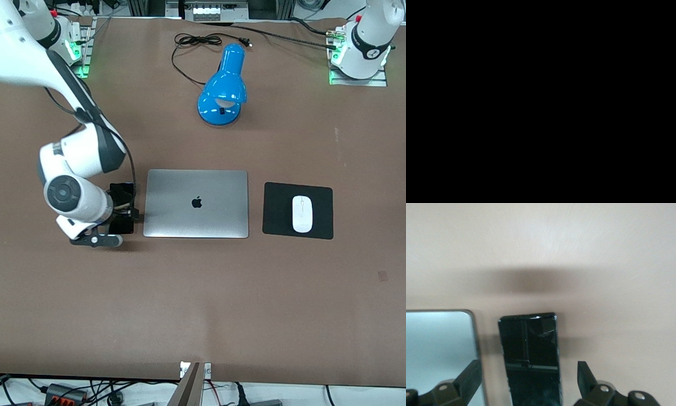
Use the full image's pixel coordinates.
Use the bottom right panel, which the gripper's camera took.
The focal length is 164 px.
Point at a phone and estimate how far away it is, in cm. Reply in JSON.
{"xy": [531, 347], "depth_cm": 19.2}
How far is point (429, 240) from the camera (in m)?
0.178
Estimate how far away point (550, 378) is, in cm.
20.3
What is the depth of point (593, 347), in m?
0.204
